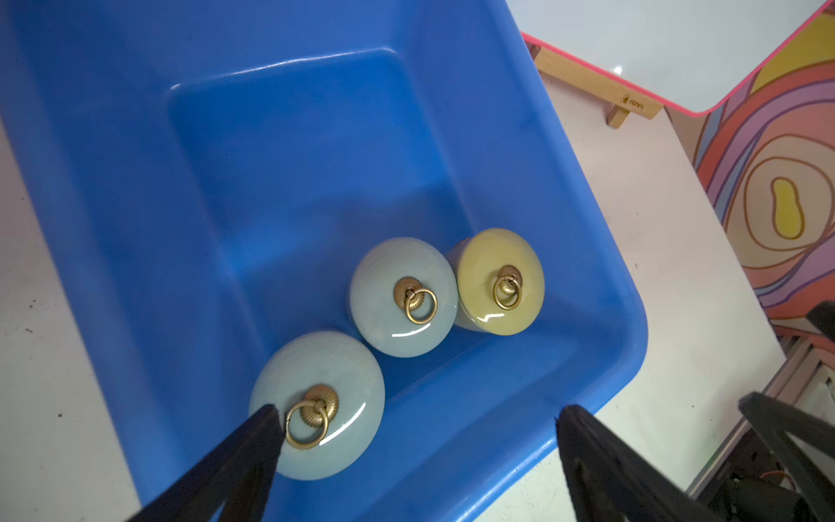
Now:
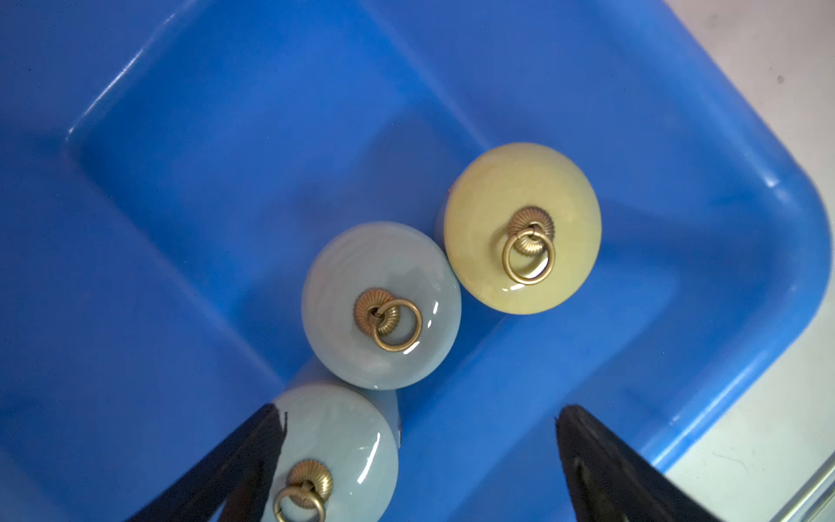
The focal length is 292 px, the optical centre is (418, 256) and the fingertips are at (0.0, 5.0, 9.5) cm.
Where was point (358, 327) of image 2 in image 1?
[394, 299]
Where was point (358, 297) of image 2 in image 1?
[399, 280]
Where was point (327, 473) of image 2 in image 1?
[336, 400]
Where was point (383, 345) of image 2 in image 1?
[410, 316]
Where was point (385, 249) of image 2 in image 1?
[422, 256]
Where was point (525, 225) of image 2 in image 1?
[508, 274]
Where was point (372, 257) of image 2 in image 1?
[413, 258]
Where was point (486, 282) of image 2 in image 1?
[478, 302]
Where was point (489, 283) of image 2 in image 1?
[480, 303]
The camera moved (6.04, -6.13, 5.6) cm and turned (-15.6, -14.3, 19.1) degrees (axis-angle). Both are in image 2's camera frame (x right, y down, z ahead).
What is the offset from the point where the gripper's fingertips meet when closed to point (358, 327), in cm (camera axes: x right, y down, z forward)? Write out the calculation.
Match in image 1: (394, 299)
Lens distortion: small
Without the rotation = (394, 299) rotated by (15.6, 14.3, -19.1) degrees = (469, 213)
Disparity in y = 213 - 327 = -114 px
Pixels from centre = 213 - 256 = -43 px
Depth = (focal length * move down - pixels from centre * move ahead) / disparity = (292 * (-6.13) - (-43) * 5.6) / (-114) = (-1789.96 - (-240.8)) / (-114) = -1549.16 / (-114) = 13.6 cm
Right of the camera: about -2.8 cm
Down from the camera: about 3.1 cm
From the fingertips = (right, down, depth) - fingertips = (-2.8, 3.1, 13.6) - (0.0, 5.0, 9.5) = (-2.8, -1.9, 4.1) cm
If I closed now, would that point be between the fingertips? no
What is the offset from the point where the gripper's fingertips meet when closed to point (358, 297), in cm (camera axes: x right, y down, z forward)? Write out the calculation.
Match in image 1: (399, 280)
Lens distortion: small
Without the rotation = (399, 280) rotated by (15.6, 14.3, -19.1) degrees = (468, 193)
Disparity in x = 468 - 358 = 110 px
Pixels from centre = 468 - 418 = 50 px
Depth = (focal length * move right - pixels from centre * move ahead) / disparity = (292 * 6.04 - 50 * 5.6) / 110 = (1763.68 - 280) / 110 = 1483.68 / 110 = 13.5 cm
Right of the camera = (x - centre x) * depth / focal length = (358 - 418) * 13.5 / 292 = -2.8 cm
Down from the camera = (y - centre y) * depth / focal length = (297 - 256) * 13.5 / 292 = 1.9 cm
From the fingertips = (right, down, depth) - fingertips = (-2.8, 1.9, 13.5) - (0.0, 5.0, 9.5) = (-2.8, -3.1, 4.0) cm
If I closed now, would that point be between the fingertips? no
